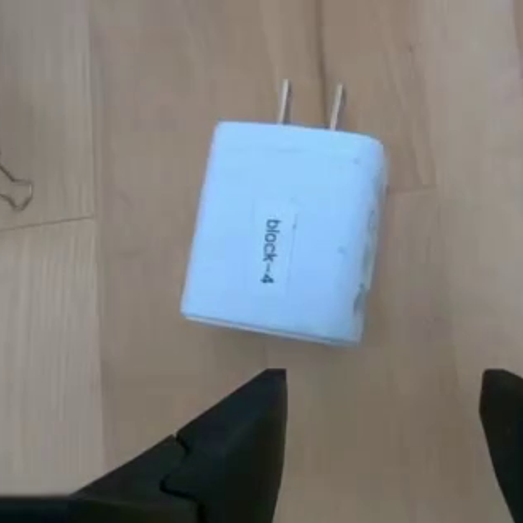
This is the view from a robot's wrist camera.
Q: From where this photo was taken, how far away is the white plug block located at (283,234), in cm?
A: 11.0 cm.
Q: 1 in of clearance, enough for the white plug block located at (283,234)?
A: Nope.
